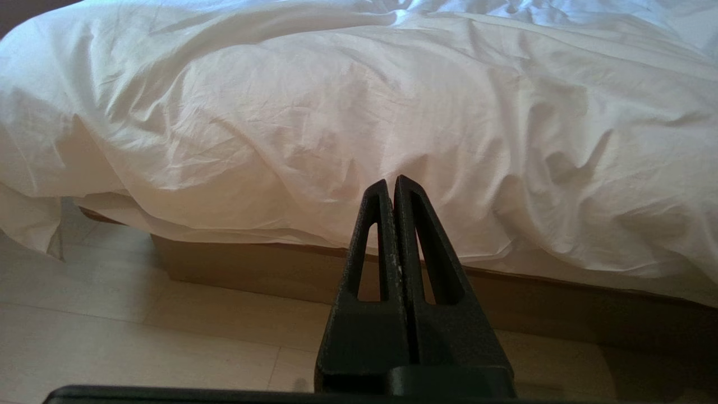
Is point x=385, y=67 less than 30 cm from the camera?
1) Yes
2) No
2
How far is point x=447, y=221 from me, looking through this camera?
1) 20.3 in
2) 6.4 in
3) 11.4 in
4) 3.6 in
1
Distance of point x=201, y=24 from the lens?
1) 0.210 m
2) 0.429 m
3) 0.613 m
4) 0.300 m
3
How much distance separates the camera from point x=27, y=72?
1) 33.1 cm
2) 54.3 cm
2
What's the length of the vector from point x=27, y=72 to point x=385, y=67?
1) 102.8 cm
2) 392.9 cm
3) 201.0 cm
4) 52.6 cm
4
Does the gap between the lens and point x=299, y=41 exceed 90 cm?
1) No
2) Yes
1
